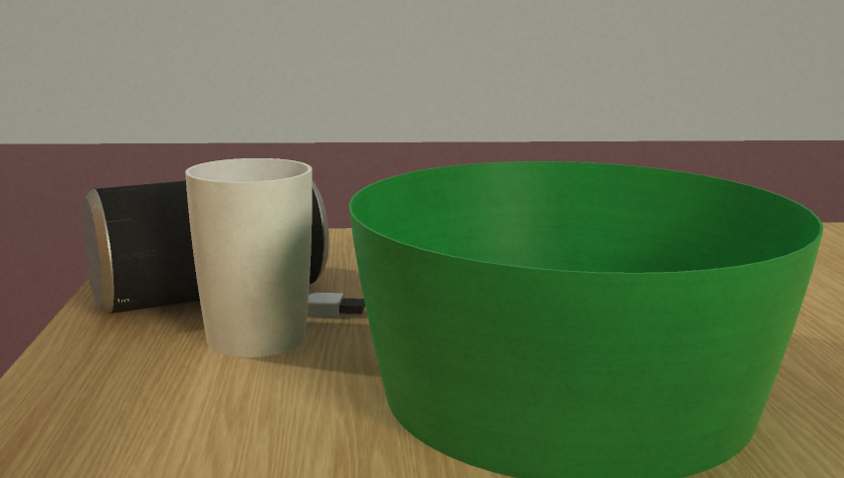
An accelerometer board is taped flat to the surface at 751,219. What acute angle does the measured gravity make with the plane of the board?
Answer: about 8°
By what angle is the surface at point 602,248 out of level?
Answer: about 79°
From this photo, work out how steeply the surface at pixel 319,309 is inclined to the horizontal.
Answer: about 89°
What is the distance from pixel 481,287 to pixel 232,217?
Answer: about 0.152 m
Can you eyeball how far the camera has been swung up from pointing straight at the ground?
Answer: about 74°
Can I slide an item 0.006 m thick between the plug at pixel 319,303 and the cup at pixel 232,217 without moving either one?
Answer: yes
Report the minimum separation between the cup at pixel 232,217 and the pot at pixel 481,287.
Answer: about 0.034 m
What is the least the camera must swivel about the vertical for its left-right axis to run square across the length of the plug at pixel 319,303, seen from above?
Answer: about 85°
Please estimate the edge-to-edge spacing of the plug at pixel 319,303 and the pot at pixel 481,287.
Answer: about 0.048 m
